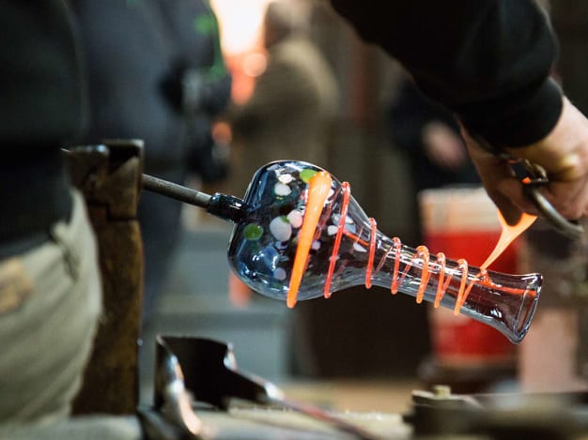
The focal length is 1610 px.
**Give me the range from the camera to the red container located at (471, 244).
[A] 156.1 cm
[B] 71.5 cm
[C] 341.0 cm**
[C]

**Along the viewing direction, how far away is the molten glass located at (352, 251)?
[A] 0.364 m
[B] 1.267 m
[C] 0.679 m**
[B]

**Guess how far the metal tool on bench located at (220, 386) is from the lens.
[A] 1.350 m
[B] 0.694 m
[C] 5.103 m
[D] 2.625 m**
[A]

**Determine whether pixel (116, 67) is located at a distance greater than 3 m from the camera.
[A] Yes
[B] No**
[B]

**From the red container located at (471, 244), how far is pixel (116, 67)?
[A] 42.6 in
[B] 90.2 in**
[A]

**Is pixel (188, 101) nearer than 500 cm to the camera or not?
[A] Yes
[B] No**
[A]

